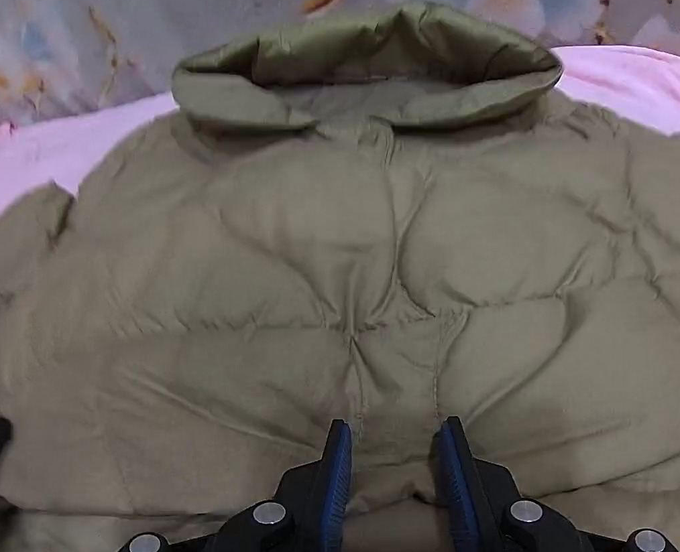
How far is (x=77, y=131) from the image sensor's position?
44.0 centimetres

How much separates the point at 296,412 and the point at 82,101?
599 mm

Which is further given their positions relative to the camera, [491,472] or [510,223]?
[510,223]

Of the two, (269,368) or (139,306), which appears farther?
(139,306)

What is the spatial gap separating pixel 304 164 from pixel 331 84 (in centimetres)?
10.9

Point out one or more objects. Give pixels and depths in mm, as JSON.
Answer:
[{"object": "jacket", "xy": [391, 258], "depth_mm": 153}]

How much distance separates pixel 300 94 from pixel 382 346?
207mm

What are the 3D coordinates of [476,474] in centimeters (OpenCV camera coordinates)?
(2.9, 4.3, 8.0)

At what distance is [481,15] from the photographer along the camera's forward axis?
0.347 meters

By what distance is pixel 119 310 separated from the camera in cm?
17.0

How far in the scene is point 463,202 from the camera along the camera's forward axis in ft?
0.542

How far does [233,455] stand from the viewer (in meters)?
0.115

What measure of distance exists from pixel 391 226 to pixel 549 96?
18.0 cm

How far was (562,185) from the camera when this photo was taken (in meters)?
0.168

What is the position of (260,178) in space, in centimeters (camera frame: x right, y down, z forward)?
(-4.1, -5.0, 20.5)

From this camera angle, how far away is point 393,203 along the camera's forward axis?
0.566ft

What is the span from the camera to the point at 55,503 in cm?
11.3

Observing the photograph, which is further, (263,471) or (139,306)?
(139,306)
